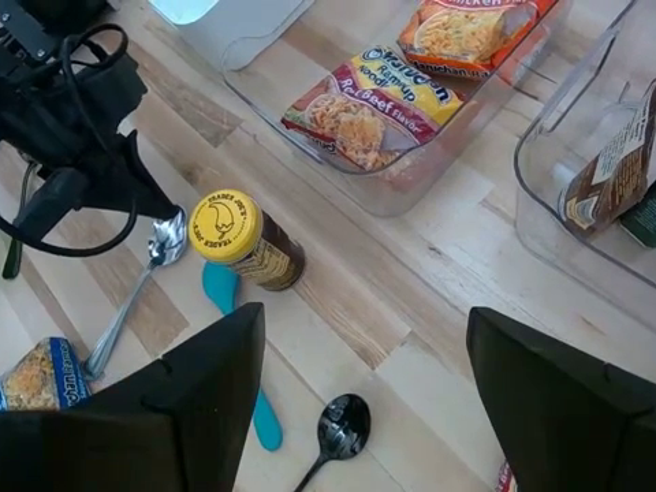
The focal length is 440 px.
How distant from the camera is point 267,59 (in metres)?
0.466

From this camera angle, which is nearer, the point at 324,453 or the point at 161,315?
the point at 324,453

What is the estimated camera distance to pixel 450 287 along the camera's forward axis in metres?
0.345

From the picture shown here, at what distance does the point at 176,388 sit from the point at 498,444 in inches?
11.82

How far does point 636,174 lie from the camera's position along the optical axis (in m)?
0.237

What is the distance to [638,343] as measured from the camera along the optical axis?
0.300 meters

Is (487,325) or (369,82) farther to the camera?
(369,82)

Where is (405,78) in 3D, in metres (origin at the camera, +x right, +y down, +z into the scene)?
(0.062, -0.134, 0.357)

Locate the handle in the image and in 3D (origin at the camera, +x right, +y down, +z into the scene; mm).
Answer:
[115,335], at (-199, 84, 413)

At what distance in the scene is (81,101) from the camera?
30.5cm

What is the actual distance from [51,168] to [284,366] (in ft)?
0.776

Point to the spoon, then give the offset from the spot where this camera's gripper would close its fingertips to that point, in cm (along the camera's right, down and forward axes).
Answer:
[168, 239], offset (-16.0, -2.5, 30.8)

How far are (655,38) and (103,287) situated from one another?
0.536 metres

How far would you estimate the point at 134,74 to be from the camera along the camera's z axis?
13.42 inches

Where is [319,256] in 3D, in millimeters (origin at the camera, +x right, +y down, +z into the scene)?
(-8, 9, 383)

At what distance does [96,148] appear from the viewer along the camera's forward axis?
335mm

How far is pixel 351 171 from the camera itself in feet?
1.121

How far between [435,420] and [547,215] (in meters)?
0.176

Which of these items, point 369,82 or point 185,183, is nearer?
point 369,82
